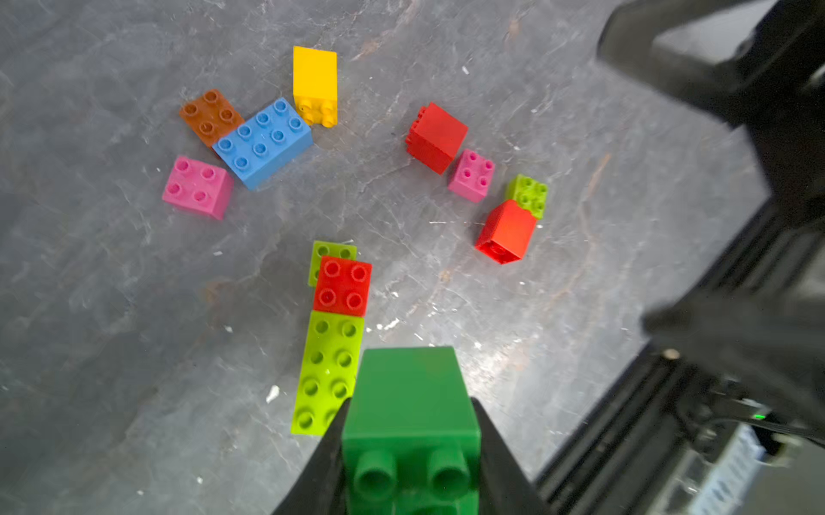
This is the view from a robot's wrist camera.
What's the grasp width for the orange-brown brick at x=209, y=116, in cm?
Answer:
I'd say 3.2 centimetres.
How distant is the long blue brick at x=264, y=142 from the pink brick at x=197, y=187, in cm?
Answer:
Just about 5.5 centimetres.
width of the lime square brick at x=530, y=194, in cm?
Answer:
3.6 centimetres wide.
open gripper how much for the tipped red brick at x=436, y=135, in cm?
Answer:
Just about 4.3 centimetres.
For my depth test, please say which of the long lime brick at x=327, y=374 and the yellow brick at x=314, y=83 is the farther object.
Answer:
The yellow brick is the more distant one.
Planning a pinch grasp: is the yellow brick at x=314, y=83 narrower than the 8 centimetres finger gap?
Answer:
Yes.
